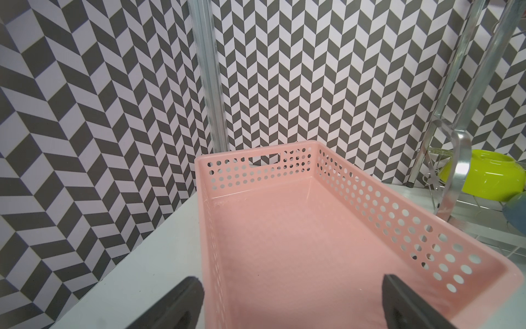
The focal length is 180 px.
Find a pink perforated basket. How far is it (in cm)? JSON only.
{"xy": [307, 230], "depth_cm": 29.6}
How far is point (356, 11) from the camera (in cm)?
35.3
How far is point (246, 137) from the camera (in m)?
0.525
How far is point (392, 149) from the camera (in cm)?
45.1
